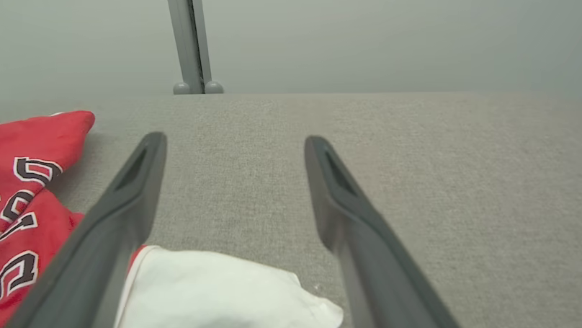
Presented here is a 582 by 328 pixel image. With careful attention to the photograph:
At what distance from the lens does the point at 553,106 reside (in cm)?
41.3

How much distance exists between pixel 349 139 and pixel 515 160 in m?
0.14

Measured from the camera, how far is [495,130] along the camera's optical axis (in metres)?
0.37

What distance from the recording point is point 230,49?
2.201ft

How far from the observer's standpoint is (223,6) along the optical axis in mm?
617

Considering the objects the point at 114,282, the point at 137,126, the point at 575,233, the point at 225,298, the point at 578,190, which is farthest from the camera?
the point at 137,126

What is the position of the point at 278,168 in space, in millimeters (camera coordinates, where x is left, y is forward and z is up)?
(12, 311, -3)

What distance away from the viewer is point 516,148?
0.34 metres

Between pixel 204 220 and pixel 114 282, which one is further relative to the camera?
pixel 204 220

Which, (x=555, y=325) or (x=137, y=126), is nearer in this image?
(x=555, y=325)

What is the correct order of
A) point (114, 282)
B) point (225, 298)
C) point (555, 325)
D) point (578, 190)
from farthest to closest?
point (578, 190), point (555, 325), point (225, 298), point (114, 282)

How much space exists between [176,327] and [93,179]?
0.553 feet

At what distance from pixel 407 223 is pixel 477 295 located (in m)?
0.06

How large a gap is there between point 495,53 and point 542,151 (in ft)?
1.34

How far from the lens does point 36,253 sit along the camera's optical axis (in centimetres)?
20.5

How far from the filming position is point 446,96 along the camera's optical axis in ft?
1.41

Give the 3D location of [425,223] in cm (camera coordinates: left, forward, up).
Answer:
(-9.4, 27.2, -4.1)

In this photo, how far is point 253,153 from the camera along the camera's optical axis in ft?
1.07

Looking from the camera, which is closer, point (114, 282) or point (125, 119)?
point (114, 282)

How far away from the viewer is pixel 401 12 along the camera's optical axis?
0.62 meters

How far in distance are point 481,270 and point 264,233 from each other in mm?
140

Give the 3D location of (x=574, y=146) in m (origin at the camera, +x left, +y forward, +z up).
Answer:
(-0.257, 0.351, 0.017)

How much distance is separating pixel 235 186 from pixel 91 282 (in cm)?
22.9
